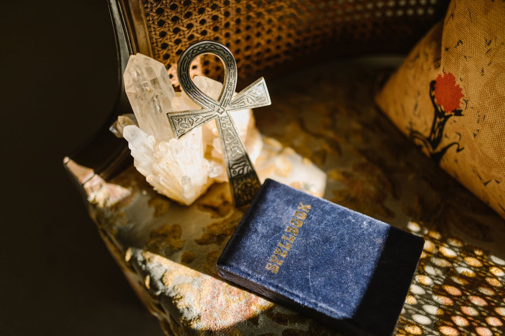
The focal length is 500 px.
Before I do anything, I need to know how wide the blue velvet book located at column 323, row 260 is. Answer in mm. Roughly 89 millimetres.
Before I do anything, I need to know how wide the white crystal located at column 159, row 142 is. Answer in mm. Roughly 122 millimetres.
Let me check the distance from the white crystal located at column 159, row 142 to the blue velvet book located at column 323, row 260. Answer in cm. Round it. Roughly 17 centimetres.
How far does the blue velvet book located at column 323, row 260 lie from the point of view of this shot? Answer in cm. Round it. Roughly 39 centimetres.
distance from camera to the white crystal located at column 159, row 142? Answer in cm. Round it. Roughly 42 centimetres.
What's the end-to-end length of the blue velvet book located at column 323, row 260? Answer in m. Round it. Roughly 0.14 metres.
